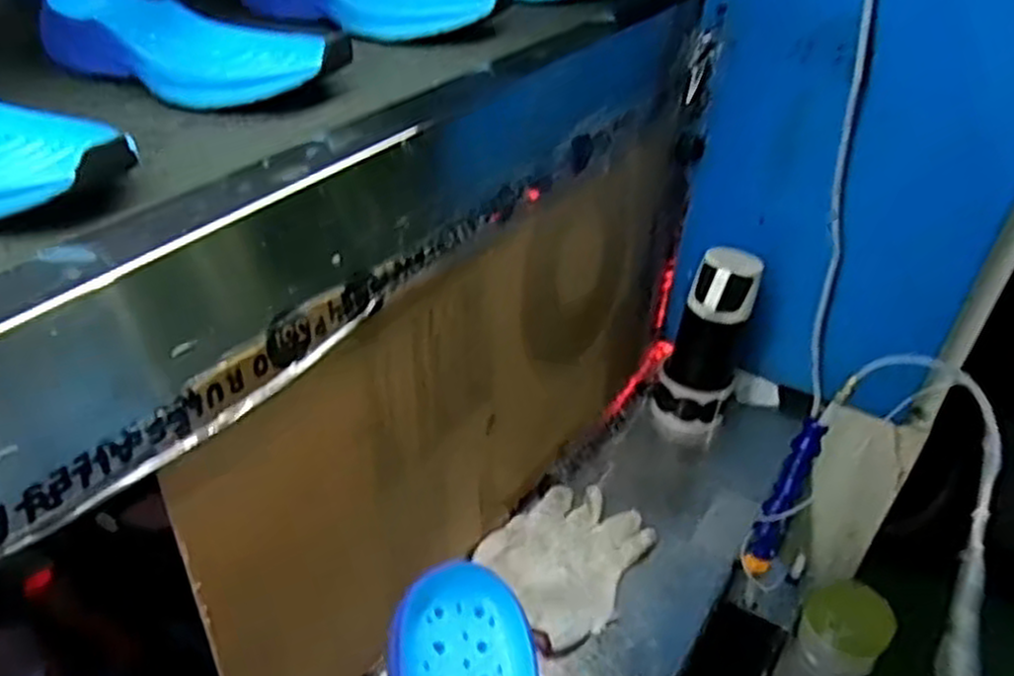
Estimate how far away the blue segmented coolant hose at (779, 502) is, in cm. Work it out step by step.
Endpoints: (824, 407), (747, 574)
True span: about 16.9 cm
Span in the image = sqrt((824 - 747)^2 + (574 - 407)^2) = 184 px
Focal length: about 770 px
Distance = focal length * true span / span in the image = 770 * 16.9 / 184 = 70.7 cm
